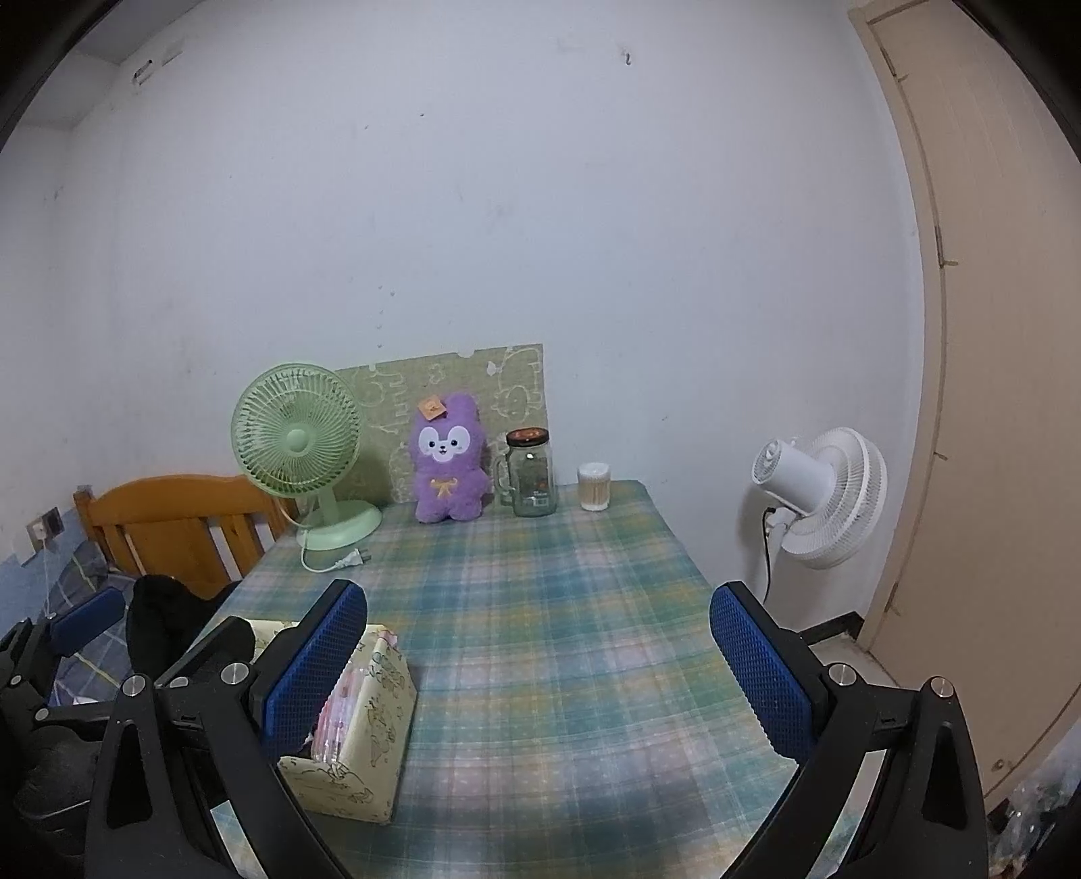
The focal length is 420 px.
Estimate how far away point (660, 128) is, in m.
0.589
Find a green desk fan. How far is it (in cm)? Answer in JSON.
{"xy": [298, 419], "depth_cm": 54.4}
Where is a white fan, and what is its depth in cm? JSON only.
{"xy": [827, 483], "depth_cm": 64.6}
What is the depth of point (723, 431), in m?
0.813
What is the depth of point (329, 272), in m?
0.652
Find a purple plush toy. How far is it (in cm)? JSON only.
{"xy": [444, 447], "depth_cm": 70.0}
